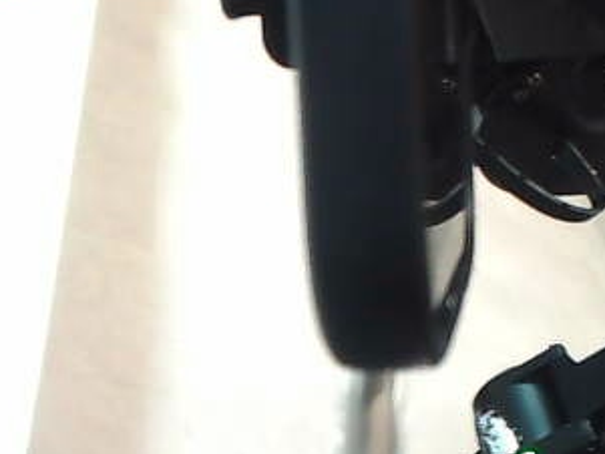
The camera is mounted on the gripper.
Depth-wise, the spot at 47,384 exceeds the spot at 7,298 by 97 cm.
